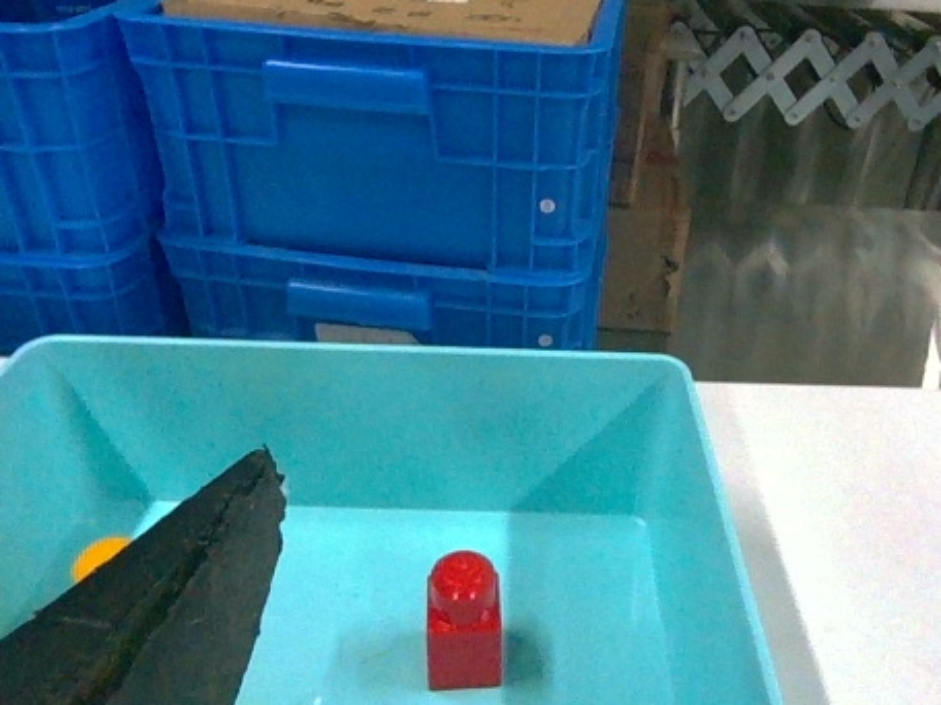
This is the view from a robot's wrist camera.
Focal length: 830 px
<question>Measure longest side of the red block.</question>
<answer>5.9 centimetres</answer>
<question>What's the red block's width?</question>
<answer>2.9 centimetres</answer>
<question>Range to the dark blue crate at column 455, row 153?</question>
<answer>53.7 centimetres</answer>
